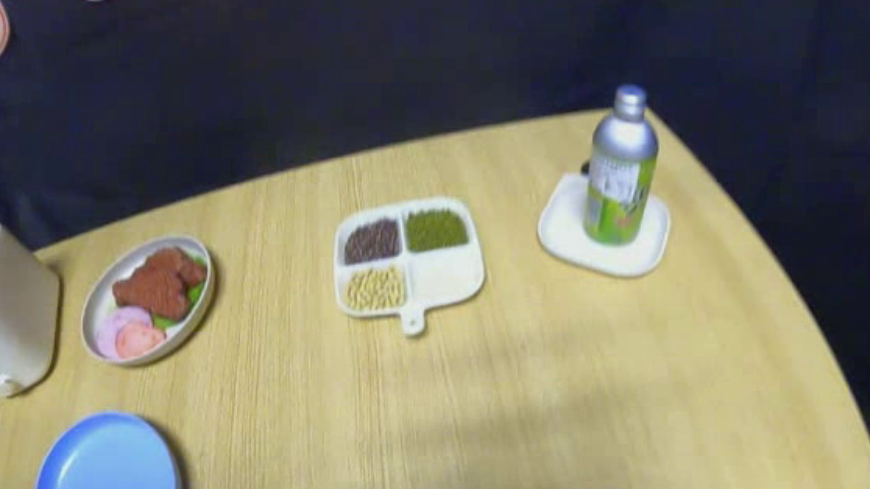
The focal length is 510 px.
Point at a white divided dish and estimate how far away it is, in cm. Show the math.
Location: (440, 273)
Endpoints: (333, 283), (480, 254)
Size in pixels = sqrt((480 - 333)^2 + (283 - 254)^2) = 150 px
Real size: about 15.8 cm
Distance from the camera = focal length * real size / size in pixels = 510 * 15.8 / 150 = 53.7 cm
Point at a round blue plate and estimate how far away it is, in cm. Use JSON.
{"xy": [108, 483], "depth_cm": 45.4}
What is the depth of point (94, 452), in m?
0.478
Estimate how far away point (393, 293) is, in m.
0.514
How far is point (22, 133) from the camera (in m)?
0.683
